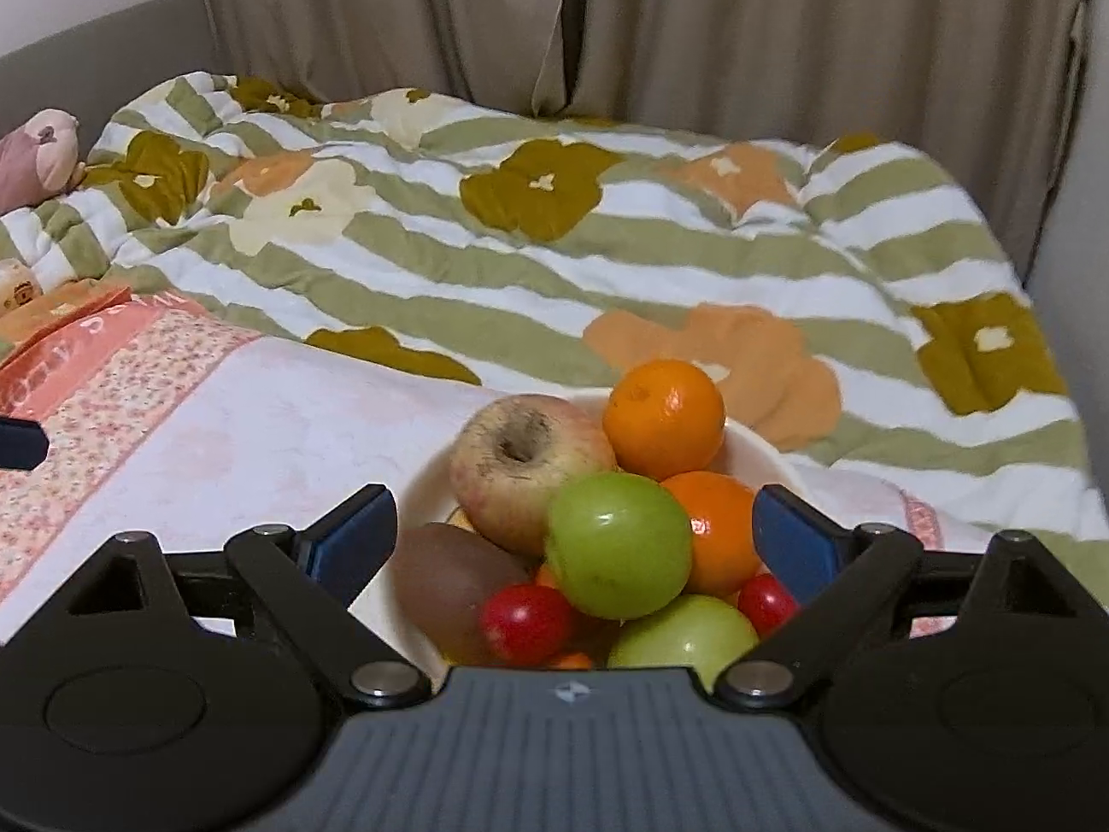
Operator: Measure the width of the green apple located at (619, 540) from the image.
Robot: 5.0 cm, roughly.
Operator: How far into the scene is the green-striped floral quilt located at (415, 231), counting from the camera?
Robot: The camera is 90.1 cm from the green-striped floral quilt located at (415, 231).
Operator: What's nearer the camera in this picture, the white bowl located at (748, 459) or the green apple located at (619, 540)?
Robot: That would be the green apple.
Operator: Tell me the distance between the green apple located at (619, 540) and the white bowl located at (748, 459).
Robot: Straight line: 12.1 cm.
